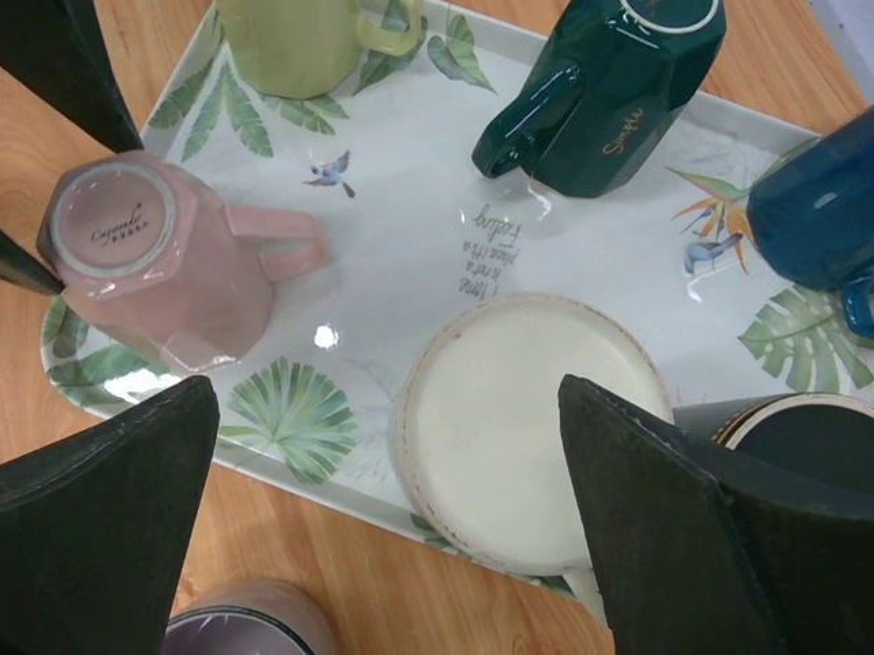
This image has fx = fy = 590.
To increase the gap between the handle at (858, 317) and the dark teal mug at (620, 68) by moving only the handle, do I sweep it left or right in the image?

right

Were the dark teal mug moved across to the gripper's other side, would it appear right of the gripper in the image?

no

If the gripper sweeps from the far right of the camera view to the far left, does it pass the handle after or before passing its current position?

before

